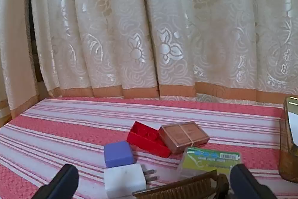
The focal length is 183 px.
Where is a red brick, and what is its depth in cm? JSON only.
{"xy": [148, 139], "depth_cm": 24.9}
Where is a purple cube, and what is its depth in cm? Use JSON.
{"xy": [117, 153], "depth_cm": 24.1}
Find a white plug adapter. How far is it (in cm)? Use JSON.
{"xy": [125, 181], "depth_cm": 19.4}
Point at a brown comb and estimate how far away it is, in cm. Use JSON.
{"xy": [177, 192], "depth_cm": 17.5}
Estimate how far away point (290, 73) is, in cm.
34.4
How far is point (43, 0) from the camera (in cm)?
40.1
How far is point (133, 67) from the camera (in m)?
0.435
